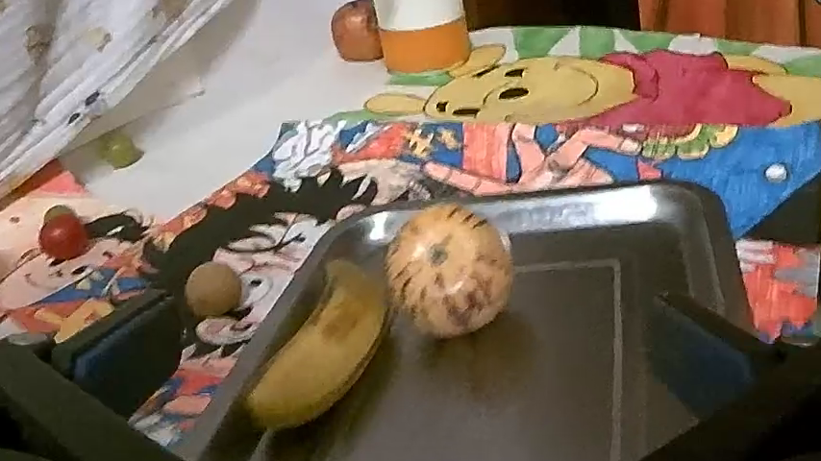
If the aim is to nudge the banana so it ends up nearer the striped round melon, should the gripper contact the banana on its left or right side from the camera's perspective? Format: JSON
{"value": "left"}
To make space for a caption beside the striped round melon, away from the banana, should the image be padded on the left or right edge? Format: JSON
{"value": "right"}
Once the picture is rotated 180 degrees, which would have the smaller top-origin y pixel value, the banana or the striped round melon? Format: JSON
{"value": "the banana"}
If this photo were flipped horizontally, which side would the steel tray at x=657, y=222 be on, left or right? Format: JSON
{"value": "left"}
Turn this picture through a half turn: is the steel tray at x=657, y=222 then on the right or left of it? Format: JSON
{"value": "left"}
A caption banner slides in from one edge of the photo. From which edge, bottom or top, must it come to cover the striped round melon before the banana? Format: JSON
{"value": "top"}
